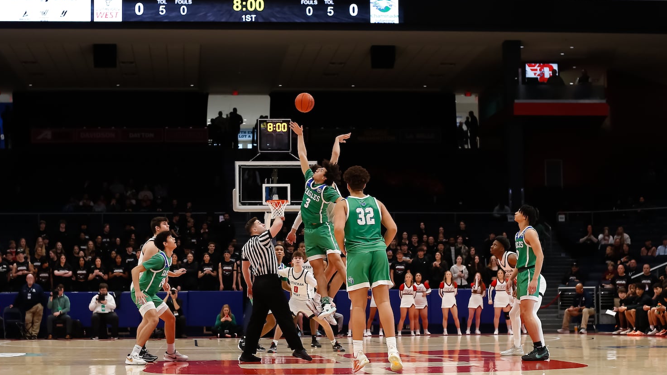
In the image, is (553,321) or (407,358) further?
(553,321)

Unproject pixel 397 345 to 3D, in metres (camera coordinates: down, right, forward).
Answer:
(2.92, 1.19, 15.35)

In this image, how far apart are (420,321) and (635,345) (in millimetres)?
8059

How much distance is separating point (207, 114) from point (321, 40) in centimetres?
1156

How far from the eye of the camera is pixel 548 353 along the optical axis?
1087cm

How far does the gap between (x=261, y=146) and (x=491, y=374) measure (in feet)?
35.9

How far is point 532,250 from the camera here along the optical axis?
423 inches

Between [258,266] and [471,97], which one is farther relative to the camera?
[471,97]

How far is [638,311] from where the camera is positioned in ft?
64.7

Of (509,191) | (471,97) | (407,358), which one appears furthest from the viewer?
(471,97)

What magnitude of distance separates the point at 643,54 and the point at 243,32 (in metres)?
15.4

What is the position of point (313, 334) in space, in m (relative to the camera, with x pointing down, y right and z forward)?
(2.55, -0.35, 14.38)

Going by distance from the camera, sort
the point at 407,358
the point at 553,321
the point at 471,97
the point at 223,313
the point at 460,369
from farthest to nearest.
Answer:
1. the point at 471,97
2. the point at 553,321
3. the point at 223,313
4. the point at 407,358
5. the point at 460,369

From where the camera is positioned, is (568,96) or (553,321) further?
(568,96)

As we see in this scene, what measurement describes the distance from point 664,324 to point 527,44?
1352 cm

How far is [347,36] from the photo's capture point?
2825 cm

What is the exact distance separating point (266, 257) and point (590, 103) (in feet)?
73.3

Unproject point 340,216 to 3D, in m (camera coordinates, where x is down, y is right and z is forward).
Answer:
(0.31, 0.08, 9.02)

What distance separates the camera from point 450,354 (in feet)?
40.7

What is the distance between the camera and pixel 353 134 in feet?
115

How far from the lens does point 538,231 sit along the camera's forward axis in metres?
27.0

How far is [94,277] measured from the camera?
21.6 metres

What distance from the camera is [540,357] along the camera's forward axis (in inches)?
421
